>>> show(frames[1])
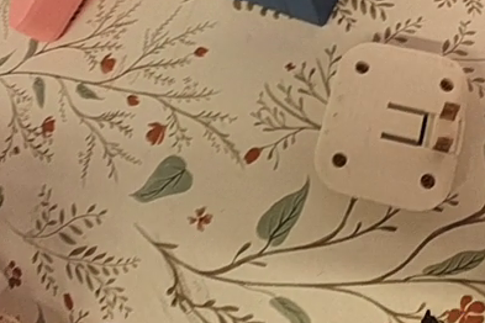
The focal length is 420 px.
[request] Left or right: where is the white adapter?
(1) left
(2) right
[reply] (2)
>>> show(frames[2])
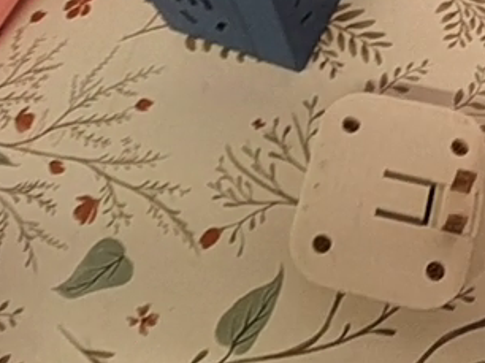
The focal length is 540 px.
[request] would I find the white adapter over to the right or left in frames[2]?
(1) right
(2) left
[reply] (1)
